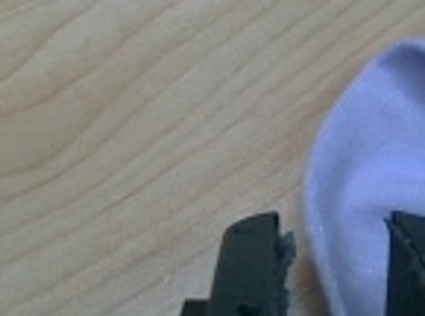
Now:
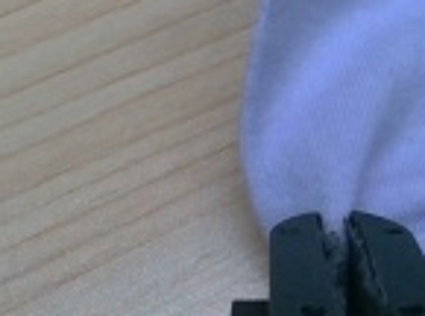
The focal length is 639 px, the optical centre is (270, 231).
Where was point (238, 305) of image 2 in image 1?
on the gripper
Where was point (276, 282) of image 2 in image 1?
on the gripper
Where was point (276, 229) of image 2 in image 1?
on the gripper
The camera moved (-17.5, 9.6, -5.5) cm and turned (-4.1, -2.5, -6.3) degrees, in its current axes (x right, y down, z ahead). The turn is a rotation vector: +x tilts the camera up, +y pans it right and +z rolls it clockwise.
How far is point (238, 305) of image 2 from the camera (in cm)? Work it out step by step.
Match in image 1: it moves with the camera, so can't triangulate
Estimated depth: about 9.0 cm
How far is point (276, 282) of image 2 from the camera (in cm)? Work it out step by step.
Match in image 1: it moves with the camera, so can't triangulate
Estimated depth: about 8.3 cm
